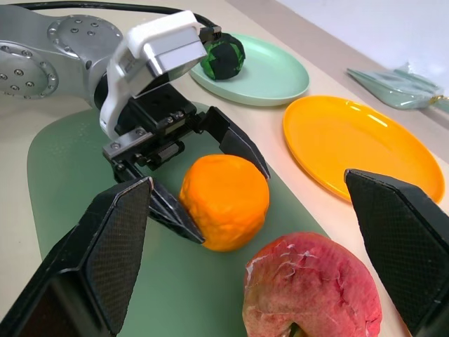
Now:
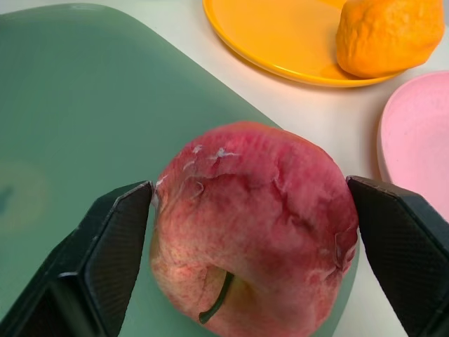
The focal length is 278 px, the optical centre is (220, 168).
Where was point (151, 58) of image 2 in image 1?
hidden
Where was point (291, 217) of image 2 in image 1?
[344, 303]
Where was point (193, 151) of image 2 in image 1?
[288, 246]
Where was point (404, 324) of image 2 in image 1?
on the gripper
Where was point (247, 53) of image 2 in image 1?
[307, 170]
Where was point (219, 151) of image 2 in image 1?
[305, 252]
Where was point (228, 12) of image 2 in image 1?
[297, 134]
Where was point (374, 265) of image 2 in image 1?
on the gripper
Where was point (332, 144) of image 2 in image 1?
[363, 259]
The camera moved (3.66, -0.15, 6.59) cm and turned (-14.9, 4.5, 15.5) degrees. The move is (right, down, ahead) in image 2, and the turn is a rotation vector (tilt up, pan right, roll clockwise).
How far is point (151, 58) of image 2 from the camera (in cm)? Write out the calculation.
Match in image 1: hidden, so can't triangulate
Depth ≈ 22.9 cm
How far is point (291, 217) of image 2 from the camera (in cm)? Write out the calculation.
Match in image 1: (344, 303)
Lens distortion: small
With the camera's turn undone = (344, 303) rotated by (14.9, -4.5, -15.5) degrees = (330, 190)
Parallax in x = 330 − 291 = 39 px
Pixels from centre = 330 − 220 = 110 px
Depth = (focal length × move right − pixels from centre × move ahead) / parallax = (278 × 3.66 − 110 × 6.59) / 39 = (1017.48 − 724.9) / 39 = 292.58 / 39 = 7.5 cm
